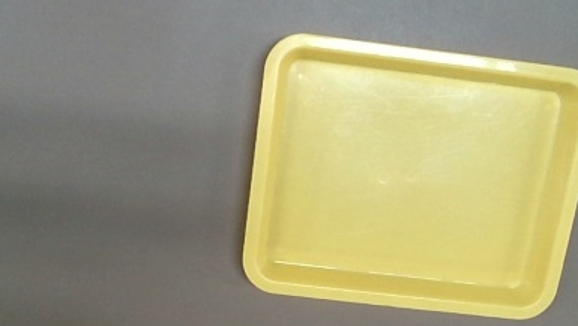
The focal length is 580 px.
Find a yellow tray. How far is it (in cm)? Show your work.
Position in the image: (416, 175)
Edge pixels: (253, 159), (577, 199)
Apparent span = √((577 − 253)² + (199 − 159)²) = 326 px
True span ≈ 33.2 cm
Distance from the camera = focal length × true span ÷ apparent span = 580 × 33.2 ÷ 326 = 59.1 cm
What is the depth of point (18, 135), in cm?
59.5
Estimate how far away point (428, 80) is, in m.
0.588
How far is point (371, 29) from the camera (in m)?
0.578
